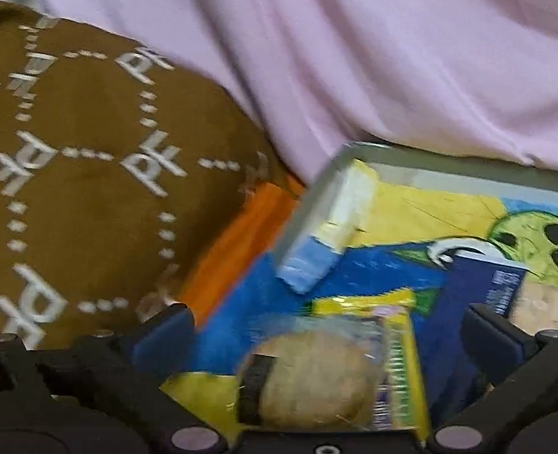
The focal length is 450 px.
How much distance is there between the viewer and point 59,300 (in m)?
0.174

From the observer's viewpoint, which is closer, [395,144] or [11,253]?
[11,253]

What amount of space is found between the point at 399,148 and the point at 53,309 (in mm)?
244

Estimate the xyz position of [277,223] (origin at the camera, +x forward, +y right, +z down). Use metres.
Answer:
(0.283, -0.001, -0.002)

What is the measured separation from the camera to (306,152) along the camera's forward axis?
1.027 feet

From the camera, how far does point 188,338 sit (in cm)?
13.6

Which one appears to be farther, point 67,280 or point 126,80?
point 126,80

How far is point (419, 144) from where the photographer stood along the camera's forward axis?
29.7 centimetres

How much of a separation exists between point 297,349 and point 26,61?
22.7cm

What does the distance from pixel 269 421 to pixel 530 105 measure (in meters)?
0.258

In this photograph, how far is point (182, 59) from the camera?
12.37 inches

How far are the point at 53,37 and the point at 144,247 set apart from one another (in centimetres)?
15.7

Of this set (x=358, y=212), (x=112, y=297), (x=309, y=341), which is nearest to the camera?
(x=309, y=341)

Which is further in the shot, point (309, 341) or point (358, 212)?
point (358, 212)

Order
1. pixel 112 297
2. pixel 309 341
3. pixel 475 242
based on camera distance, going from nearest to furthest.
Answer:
pixel 309 341
pixel 112 297
pixel 475 242

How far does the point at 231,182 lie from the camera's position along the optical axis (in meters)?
0.258

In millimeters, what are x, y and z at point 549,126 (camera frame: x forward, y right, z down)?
(267, 186, -68)

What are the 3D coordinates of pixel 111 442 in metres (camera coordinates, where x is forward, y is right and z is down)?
(0.059, -0.026, 0.032)

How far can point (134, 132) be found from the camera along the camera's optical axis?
0.226 meters

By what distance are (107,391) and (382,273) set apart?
20.0cm

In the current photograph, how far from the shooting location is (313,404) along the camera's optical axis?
5.73 inches

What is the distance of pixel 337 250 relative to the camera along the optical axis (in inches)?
10.28

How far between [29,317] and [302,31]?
0.822 feet
